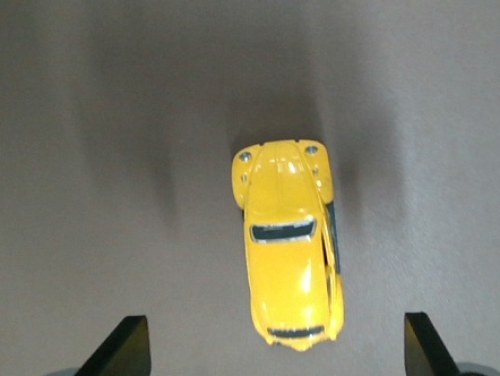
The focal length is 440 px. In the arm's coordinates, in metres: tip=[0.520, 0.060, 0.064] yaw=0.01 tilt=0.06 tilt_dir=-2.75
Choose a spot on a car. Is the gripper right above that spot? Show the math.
Car: pixel (287, 247)
Spot straight below the gripper: (282, 303)
Error right in the picture ≈ 0.003 m
Error up in the picture ≈ 0.025 m
Picture right, in the arm's axes = (cos(yaw), sin(yaw)) = (cos(0.01), sin(0.01)) = (1.000, 0.010)
Picture up, in the arm's axes = (-sin(yaw), cos(yaw)) = (-0.010, 1.000)
Move = error right × picture right + error up × picture up = 0.003 × (1.000, 0.010) + 0.025 × (-0.010, 1.000) = (0.003, 0.025) m
Target = tip + move = (0.520, 0.060) + (0.003, 0.025) = (0.523, 0.085) m
Distance to move = √(0.003² + 0.025²) = 0.025 m
Lined up (within 0.02 m)? 0.025 ≥ 0.02, so no
